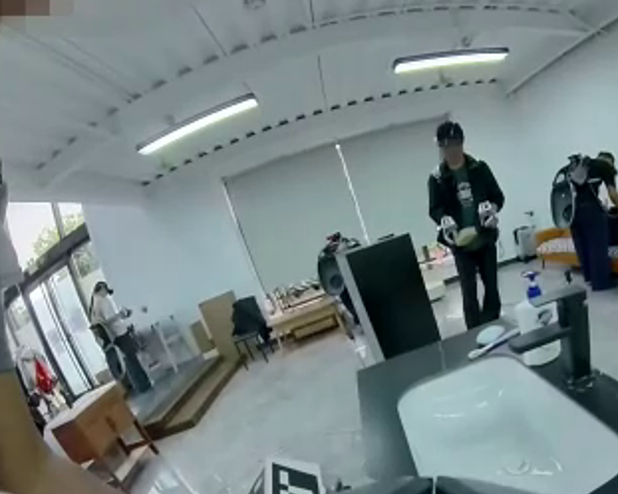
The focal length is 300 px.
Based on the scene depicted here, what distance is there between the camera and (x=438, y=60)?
2489 mm

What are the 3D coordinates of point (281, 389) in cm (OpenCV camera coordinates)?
(-32.8, 131.4, 275.1)

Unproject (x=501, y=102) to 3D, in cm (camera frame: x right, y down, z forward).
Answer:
(263.3, -238.9, 393.1)

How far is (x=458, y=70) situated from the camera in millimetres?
3527

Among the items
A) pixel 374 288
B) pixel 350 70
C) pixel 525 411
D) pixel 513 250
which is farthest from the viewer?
pixel 513 250

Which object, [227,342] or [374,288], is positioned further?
[227,342]

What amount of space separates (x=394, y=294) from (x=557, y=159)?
3494 millimetres

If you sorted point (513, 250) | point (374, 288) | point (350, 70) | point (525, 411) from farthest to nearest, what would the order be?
point (513, 250)
point (350, 70)
point (374, 288)
point (525, 411)

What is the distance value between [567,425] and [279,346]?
3968mm

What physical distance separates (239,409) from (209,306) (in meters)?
2.086

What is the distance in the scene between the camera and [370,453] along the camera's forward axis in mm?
462

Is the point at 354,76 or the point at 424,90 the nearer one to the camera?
the point at 354,76

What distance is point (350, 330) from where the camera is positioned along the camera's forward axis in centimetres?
361.6

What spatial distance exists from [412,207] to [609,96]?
287.8 centimetres

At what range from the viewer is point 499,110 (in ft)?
12.924

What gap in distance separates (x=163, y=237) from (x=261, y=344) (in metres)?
2.172

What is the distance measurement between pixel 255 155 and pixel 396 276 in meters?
3.622

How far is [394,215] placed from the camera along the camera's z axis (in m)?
4.384

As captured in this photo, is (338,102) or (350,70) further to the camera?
(338,102)

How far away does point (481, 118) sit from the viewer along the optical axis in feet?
13.088

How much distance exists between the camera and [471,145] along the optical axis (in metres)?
4.012

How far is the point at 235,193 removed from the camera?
4708 mm

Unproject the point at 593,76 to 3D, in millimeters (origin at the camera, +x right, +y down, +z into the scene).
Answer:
(2683, -2113, 2228)
